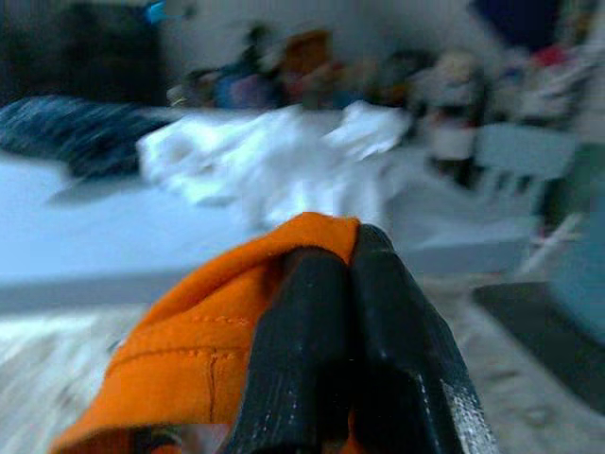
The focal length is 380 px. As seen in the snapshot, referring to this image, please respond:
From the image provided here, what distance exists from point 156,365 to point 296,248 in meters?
0.038

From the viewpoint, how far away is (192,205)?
496mm

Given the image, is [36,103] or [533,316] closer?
[36,103]

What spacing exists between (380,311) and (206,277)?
47mm

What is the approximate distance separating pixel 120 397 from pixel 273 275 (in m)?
0.040

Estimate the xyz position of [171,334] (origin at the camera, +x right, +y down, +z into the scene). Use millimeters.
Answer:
(-29, 24, 83)

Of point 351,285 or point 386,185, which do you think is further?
point 386,185

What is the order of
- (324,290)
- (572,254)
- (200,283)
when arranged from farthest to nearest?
1. (572,254)
2. (200,283)
3. (324,290)

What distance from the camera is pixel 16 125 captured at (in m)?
0.460

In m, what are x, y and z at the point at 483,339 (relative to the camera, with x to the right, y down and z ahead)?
(0.402, 0.259, 0.854)

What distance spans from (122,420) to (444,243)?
39.6 centimetres

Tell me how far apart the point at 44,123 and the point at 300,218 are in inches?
20.31

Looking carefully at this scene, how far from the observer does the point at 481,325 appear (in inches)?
33.97

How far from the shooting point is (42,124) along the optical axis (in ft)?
1.559

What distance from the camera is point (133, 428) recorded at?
75mm

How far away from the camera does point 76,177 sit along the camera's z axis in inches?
19.95

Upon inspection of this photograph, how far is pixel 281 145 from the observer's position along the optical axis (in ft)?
1.276

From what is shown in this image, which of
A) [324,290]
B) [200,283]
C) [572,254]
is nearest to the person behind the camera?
[324,290]

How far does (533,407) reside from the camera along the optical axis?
80.7 centimetres

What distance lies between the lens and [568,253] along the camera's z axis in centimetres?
87.9

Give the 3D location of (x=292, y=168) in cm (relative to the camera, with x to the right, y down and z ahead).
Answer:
(-1.2, -5.6, 39.0)

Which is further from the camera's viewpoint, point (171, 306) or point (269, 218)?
point (269, 218)

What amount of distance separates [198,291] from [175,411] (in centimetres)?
2.8
